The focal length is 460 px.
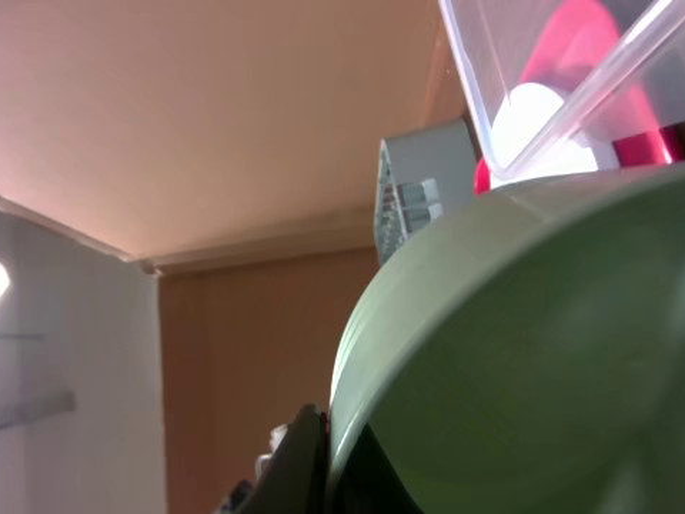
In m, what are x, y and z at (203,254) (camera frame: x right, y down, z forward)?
(-0.375, -0.006, 1.237)

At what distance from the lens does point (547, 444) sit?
13.7 cm

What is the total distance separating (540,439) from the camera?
0.136 m

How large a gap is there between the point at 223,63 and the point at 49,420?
2.185m

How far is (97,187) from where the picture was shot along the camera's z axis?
81.9 centimetres

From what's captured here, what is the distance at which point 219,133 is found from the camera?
0.718m

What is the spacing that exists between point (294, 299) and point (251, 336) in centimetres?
14.7

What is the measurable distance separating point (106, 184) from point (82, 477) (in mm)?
1820

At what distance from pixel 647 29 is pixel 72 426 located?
2532 mm

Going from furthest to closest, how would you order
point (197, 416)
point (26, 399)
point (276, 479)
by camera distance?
1. point (26, 399)
2. point (197, 416)
3. point (276, 479)

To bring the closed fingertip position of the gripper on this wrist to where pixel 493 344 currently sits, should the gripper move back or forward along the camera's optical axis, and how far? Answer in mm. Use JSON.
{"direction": "forward", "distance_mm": 31}

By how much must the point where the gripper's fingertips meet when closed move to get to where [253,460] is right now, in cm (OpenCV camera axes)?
(-21.4, 46.0, 102.3)

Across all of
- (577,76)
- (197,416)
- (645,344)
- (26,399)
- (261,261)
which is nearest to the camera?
(645,344)

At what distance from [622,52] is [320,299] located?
1.133m

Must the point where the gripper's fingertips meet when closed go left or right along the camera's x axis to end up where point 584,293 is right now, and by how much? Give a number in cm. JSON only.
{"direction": "right", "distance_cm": 6.6}

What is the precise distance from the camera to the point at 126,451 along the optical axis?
207.1 cm

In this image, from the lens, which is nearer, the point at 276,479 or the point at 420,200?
the point at 276,479

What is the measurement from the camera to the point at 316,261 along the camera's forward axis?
1.252 meters

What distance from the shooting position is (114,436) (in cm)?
209.2

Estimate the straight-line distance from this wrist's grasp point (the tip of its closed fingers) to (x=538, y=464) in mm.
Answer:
78

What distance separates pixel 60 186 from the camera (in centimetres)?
79.8

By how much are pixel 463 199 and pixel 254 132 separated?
0.358 m

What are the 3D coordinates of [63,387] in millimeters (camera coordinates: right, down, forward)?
(-1319, 617, 2137)

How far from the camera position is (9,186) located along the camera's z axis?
77.6 centimetres

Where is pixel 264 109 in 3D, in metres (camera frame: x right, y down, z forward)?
(-0.114, -0.217, 0.675)

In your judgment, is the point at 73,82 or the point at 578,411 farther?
the point at 73,82

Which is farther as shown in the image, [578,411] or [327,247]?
[327,247]
